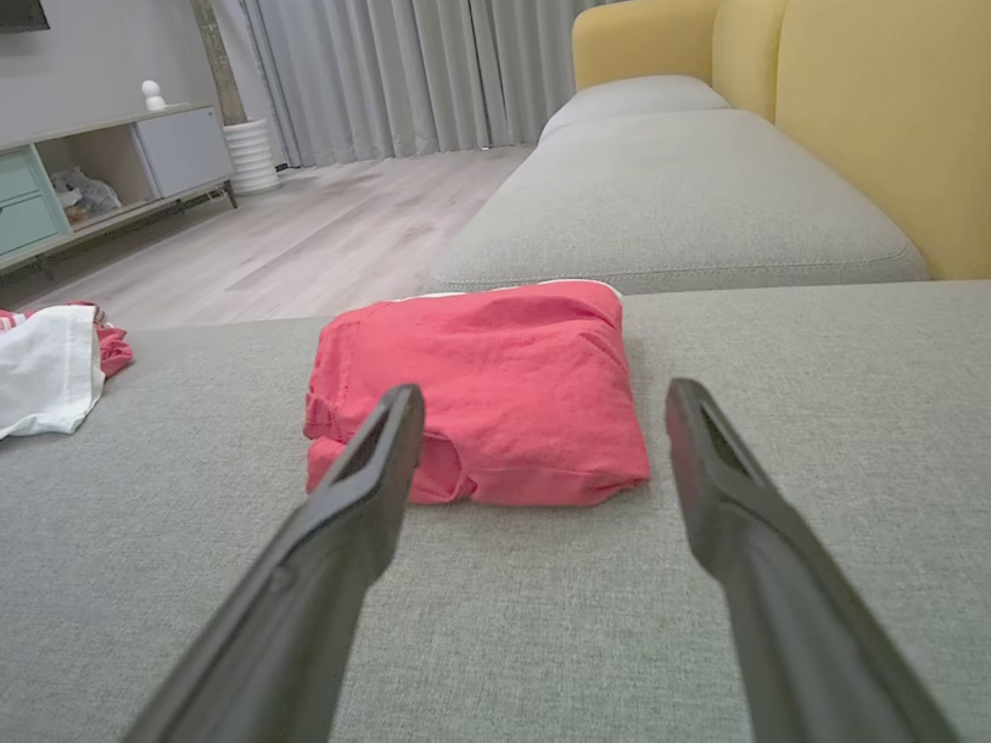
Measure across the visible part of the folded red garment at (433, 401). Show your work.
True size ≈ 15.1 cm
Edge pixels: (306, 410), (631, 389)
Size in pixels = √((631 - 306)² + (410 - 389)²) = 326 px
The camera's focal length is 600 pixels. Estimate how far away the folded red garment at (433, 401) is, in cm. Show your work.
Distance = focal length · true size / size in pixels = 600 · 15.1 / 326 = 27.8 cm
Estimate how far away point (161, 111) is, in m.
2.544
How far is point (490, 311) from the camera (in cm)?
31.3
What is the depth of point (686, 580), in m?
0.216
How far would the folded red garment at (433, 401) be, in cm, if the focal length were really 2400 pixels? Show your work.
Distance = focal length · true size / size in pixels = 2400 · 15.1 / 326 = 111.2 cm
